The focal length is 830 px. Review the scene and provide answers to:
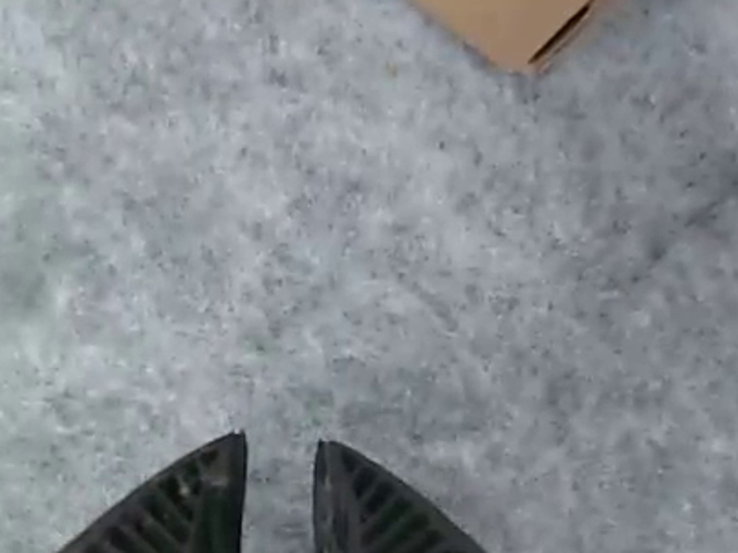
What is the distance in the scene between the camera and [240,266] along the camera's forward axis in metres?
0.143

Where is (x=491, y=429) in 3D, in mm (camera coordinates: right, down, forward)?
(22, 27, 147)

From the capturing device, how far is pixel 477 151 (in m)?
0.154

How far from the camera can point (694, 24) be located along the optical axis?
6.54 inches

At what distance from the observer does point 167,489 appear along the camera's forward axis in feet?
0.364

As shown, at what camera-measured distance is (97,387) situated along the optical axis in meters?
0.135

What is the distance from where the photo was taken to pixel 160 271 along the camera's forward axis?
0.461ft

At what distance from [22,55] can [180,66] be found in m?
0.027

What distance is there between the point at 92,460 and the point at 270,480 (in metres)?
0.030

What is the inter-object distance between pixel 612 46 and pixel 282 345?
0.084 metres

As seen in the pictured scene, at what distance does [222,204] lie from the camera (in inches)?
5.68

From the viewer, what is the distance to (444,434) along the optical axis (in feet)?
0.476

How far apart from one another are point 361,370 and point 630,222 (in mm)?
57

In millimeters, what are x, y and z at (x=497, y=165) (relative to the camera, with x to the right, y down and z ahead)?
(23, -20, 155)

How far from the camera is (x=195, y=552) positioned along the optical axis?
101 millimetres

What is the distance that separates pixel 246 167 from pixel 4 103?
42 millimetres

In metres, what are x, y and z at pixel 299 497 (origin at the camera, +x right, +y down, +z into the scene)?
(-0.012, 0.038, 0.139)

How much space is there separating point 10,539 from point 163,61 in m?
0.085
